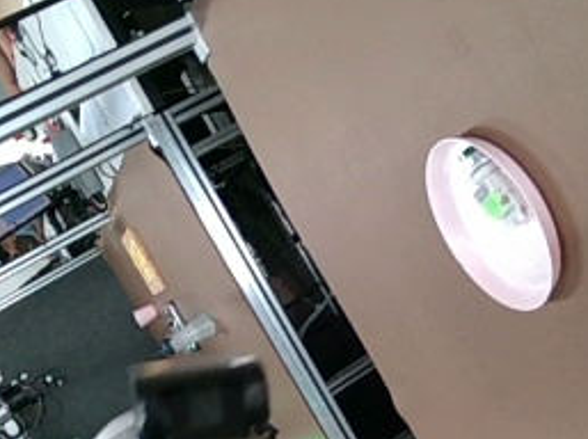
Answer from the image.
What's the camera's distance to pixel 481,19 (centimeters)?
75.0 centimeters from the camera.
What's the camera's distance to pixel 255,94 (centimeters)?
133.8 centimeters from the camera.
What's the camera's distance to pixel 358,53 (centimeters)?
97.5 centimeters from the camera.
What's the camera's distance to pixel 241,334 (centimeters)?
240.0 centimeters from the camera.
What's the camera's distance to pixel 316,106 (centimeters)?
114.9 centimeters from the camera.
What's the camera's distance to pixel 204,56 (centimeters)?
144.7 centimeters from the camera.
